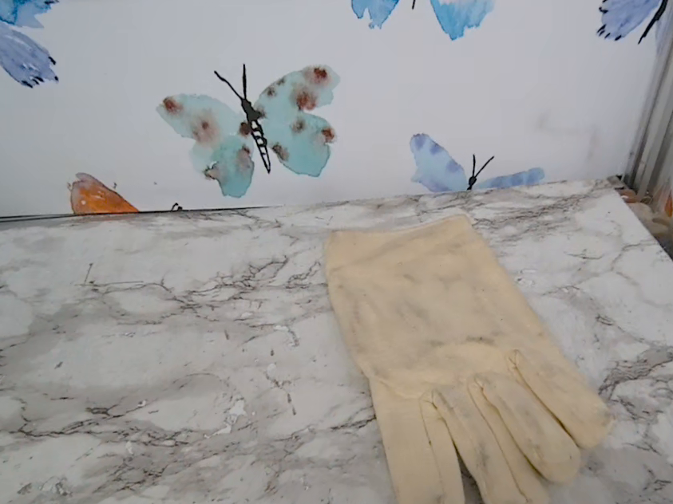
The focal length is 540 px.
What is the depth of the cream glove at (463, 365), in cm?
35.0
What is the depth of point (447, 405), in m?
0.32
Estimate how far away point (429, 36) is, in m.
0.44
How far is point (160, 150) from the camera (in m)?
0.47
